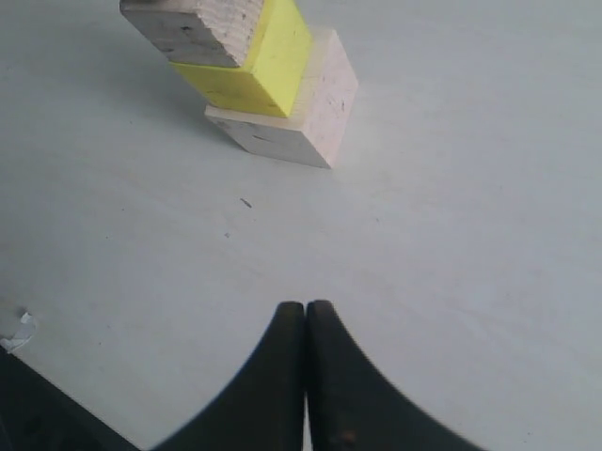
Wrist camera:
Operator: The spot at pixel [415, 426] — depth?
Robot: 6.7cm
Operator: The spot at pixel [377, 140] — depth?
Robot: 37.3cm
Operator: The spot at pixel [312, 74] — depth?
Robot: 31.8cm
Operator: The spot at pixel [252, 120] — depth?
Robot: 32.6cm
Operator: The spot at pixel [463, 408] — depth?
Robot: 30.5cm
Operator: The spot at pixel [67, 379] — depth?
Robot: 41.9cm
